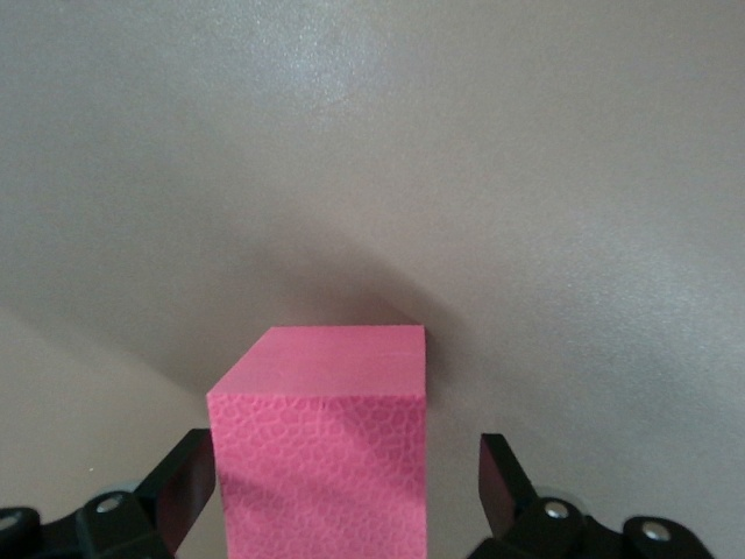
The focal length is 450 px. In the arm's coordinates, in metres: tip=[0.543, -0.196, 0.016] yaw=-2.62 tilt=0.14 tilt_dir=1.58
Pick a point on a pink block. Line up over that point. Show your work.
Pink block: at (317, 414)
Where the gripper would land: (347, 455)
Gap right in the picture ≈ -0.002 m
Gap up in the picture ≈ 0.038 m
Picture right, in the arm's axes = (cos(yaw), sin(yaw)) = (cos(-2.62), sin(-2.62)) = (-0.867, -0.498)
Picture up, in the arm's axes = (-sin(yaw), cos(yaw)) = (0.498, -0.867)
Move = gap right × picture right + gap up × picture up = -0.002 × (-0.867, -0.498) + 0.038 × (0.498, -0.867) = (0.021, -0.032) m
New position = tip + move = (0.543, -0.196) + (0.021, -0.032) = (0.564, -0.228) m
Length of the move = √(0.021² + (-0.032)²) = 0.038 m
Lined up before the move (within 0.02 m)? 0.038 ≥ 0.02, so no
